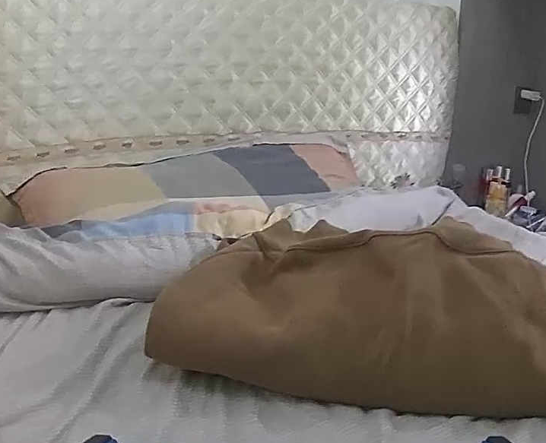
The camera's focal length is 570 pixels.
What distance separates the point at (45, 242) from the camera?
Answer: About 76.5 cm from the camera.
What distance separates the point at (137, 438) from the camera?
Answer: About 50.1 cm from the camera.
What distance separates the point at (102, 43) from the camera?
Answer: About 106.6 cm from the camera.
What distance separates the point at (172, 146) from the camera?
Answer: About 117.6 cm from the camera.
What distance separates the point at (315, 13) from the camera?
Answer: About 124.7 cm from the camera.
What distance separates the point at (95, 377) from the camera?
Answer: About 59.4 cm from the camera.
